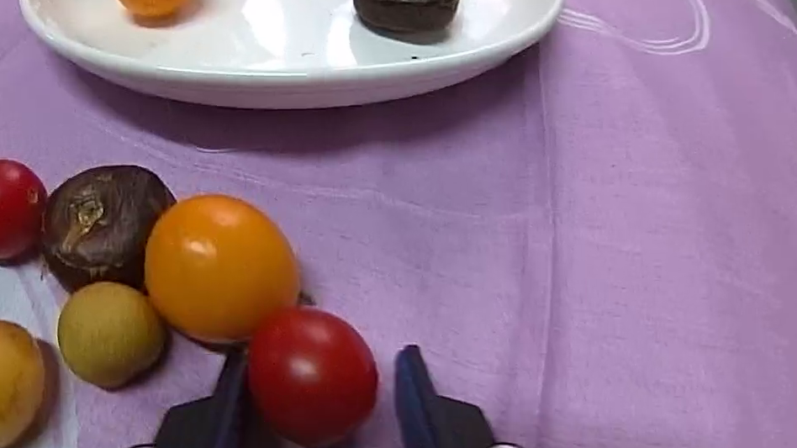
toward the red tomato at pixel (310, 366), the camera-relative depth direction for the white plate at pixel (268, 33): closer
Vertical direction of the red tomato at pixel (310, 366) from the white plate at pixel (268, 33) in the frame: down
To bring the white plate at pixel (268, 33) to the horizontal middle of the image, push it to the right.
